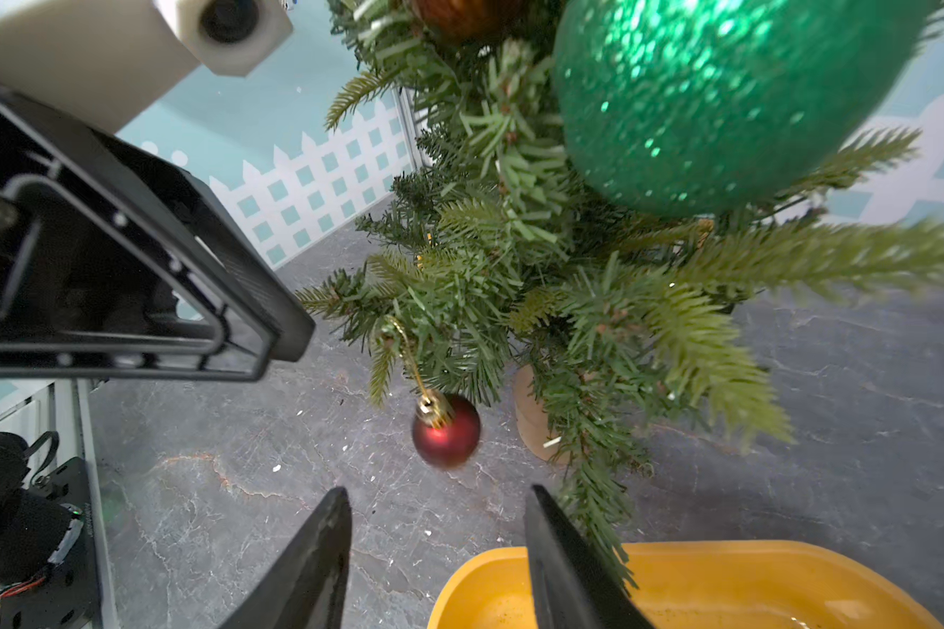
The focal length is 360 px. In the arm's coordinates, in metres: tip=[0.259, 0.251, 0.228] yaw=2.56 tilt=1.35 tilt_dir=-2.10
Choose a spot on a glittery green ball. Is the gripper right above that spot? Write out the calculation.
Glittery green ball: pixel (713, 96)
Spot straight below the gripper: below the image
Offset right in the image ≈ 0.061 m
Offset up in the image ≈ 0.024 m
Image right, in the arm's axes = (cos(yaw), sin(yaw)) = (cos(2.56), sin(2.56)) = (-0.836, 0.549)
Image up, in the arm's axes = (-sin(yaw), cos(yaw)) = (-0.549, -0.836)
Move = offset right × image right + offset up × image up = 0.061 × (-0.836, 0.549) + 0.024 × (-0.549, -0.836) = (-0.064, 0.013) m
Goal = tip + move = (0.259, 0.251) + (-0.064, 0.013) = (0.195, 0.264) m
Distance to move = √((-0.064)² + 0.013²) = 0.065 m
Lined up (within 0.02 m)? 0.065 ≥ 0.02, so no
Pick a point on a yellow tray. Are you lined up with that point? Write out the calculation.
Yellow tray: pixel (774, 591)
Spot straight below the gripper: below the image
Offset right in the image ≈ 0.162 m
Offset up in the image ≈ 0.026 m
Image right, in the arm's axes = (cos(yaw), sin(yaw)) = (cos(2.56), sin(2.56)) = (-0.836, 0.549)
Image up, in the arm's axes = (-sin(yaw), cos(yaw)) = (-0.549, -0.836)
Move = offset right × image right + offset up × image up = 0.162 × (-0.836, 0.549) + 0.026 × (-0.549, -0.836) = (-0.150, 0.067) m
Goal = tip + move = (0.259, 0.251) + (-0.150, 0.067) = (0.109, 0.318) m
Distance to move = √((-0.150)² + 0.067²) = 0.164 m
Lined up (within 0.02 m)? 0.164 ≥ 0.02, so no
